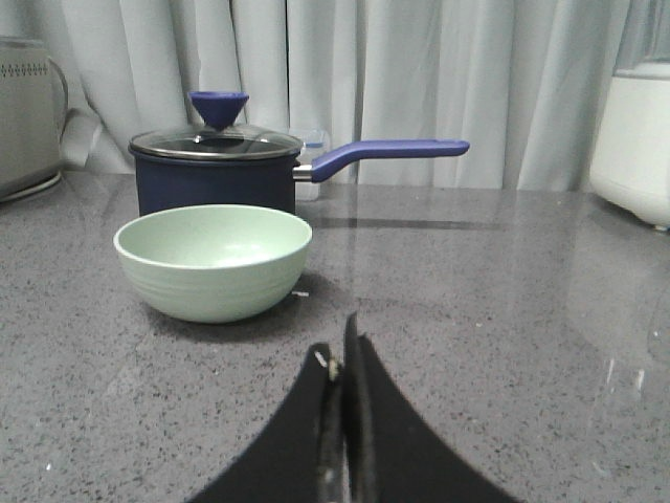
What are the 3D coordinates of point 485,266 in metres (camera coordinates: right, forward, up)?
(0.132, 0.464, -0.024)

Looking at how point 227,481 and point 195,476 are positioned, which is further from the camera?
point 195,476

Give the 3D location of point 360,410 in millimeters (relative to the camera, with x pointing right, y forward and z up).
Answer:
(4, 84, -28)

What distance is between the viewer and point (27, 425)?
254mm

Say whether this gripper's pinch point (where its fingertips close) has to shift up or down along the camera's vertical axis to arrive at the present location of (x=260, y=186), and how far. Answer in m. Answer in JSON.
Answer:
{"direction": "up", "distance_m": 0.083}

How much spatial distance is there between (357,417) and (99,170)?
2.626 ft

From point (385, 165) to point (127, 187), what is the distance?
1.207ft

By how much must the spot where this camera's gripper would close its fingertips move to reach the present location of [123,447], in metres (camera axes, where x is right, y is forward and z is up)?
(-0.101, 0.124, -0.065)

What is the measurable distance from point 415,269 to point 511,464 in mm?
229

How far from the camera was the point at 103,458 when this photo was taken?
9.26 inches

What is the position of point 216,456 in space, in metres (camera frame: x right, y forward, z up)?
(-0.056, 0.237, -0.099)

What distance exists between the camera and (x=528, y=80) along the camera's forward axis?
713mm

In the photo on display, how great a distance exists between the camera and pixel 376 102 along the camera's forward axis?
0.708 meters

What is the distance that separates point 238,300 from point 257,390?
5.9 cm

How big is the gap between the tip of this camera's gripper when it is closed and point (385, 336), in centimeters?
22.8

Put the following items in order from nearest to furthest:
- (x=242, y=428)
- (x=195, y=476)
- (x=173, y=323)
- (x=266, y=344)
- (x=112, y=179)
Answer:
(x=195, y=476) → (x=242, y=428) → (x=266, y=344) → (x=173, y=323) → (x=112, y=179)

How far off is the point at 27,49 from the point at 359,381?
0.656 metres

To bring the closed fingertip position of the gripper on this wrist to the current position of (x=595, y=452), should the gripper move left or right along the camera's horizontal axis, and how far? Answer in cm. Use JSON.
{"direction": "right", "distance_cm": 12.1}

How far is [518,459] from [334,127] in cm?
57.0

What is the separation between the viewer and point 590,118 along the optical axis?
71.4cm

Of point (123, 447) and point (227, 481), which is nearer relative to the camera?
point (227, 481)

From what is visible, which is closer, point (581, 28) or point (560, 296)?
point (560, 296)

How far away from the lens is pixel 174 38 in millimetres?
712

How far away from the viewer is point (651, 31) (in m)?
0.660

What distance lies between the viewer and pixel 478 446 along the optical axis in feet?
0.810

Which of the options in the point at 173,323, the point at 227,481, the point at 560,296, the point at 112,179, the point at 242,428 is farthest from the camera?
the point at 112,179

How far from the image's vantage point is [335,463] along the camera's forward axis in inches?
3.24
